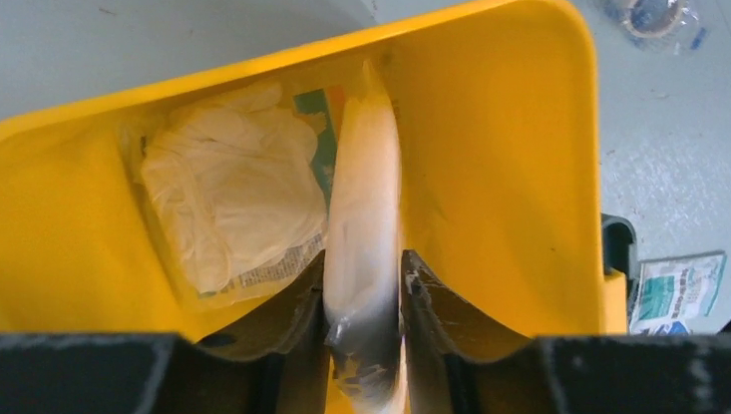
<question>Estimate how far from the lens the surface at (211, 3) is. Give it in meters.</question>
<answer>0.192 m, roughly.</answer>
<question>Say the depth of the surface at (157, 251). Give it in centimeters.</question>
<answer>About 20.1 cm.</answer>
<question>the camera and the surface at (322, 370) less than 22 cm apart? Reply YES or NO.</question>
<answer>YES</answer>
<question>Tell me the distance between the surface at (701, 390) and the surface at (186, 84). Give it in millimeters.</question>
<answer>My estimate is 94 mm.</answer>
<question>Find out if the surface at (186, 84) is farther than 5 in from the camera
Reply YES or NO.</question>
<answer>NO</answer>
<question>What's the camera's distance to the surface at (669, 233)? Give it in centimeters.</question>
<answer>Around 32.9 cm.</answer>
